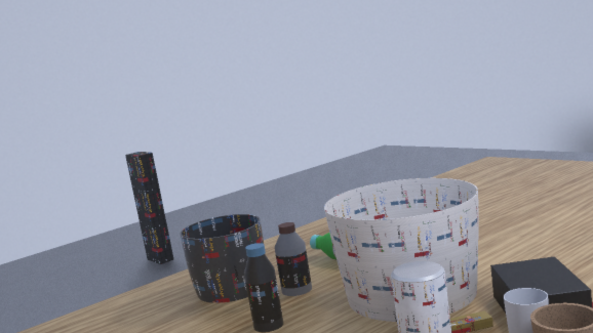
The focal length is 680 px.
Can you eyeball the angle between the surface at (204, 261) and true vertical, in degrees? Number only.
2
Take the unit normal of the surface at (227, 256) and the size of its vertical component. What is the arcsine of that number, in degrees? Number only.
1
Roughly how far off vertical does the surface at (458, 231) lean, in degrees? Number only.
5
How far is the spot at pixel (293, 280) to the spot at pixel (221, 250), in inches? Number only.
5.5
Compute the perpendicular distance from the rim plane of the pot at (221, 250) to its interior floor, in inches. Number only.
4.8
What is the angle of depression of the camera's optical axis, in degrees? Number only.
11
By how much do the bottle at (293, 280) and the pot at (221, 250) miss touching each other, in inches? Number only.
1.4
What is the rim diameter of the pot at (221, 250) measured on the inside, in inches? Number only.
5.8
